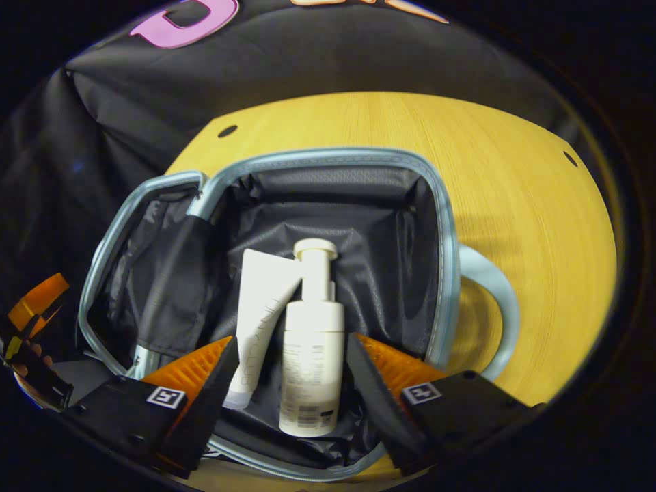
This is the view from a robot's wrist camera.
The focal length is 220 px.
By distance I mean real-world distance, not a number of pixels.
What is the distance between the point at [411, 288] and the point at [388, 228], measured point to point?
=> 7.0 cm
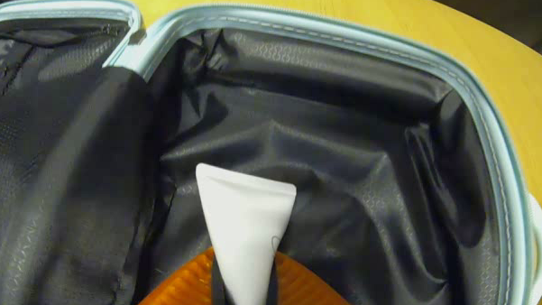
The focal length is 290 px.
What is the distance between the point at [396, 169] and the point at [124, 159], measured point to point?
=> 17.1 cm
